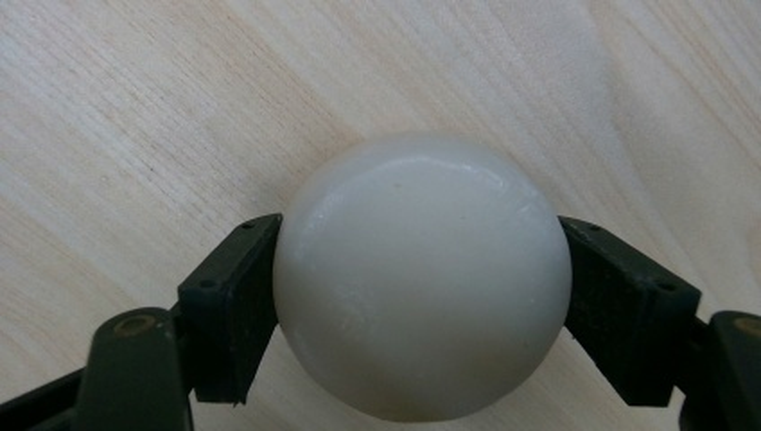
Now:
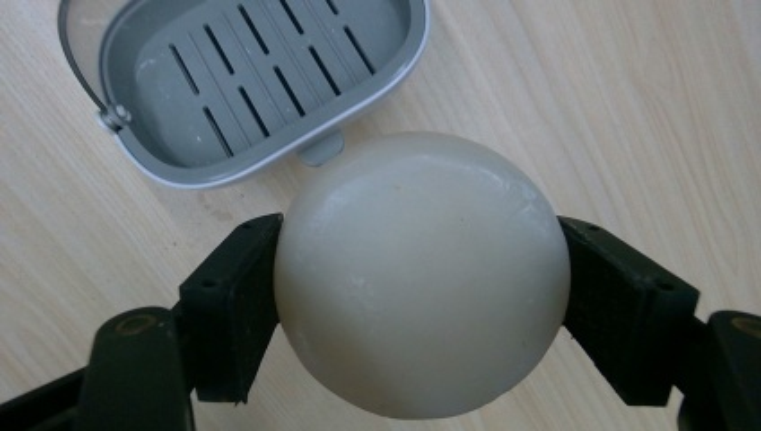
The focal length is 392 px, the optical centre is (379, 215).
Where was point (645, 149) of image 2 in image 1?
out of view
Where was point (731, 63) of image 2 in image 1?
out of view
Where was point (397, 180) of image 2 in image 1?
moved
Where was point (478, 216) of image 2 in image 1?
moved
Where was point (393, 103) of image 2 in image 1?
out of view
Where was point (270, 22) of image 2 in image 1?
out of view
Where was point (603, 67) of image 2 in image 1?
out of view
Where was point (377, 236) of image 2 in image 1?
moved
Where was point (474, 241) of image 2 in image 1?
moved
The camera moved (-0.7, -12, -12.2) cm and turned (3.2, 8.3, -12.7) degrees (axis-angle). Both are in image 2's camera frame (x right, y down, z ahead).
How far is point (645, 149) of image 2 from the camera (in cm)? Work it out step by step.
Same point in image 1: out of view, so can't triangulate
Depth by eye ≈ 22.6 cm
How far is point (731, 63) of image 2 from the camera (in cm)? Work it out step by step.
Same point in image 1: out of view, so can't triangulate
Depth by eye ≈ 22.3 cm
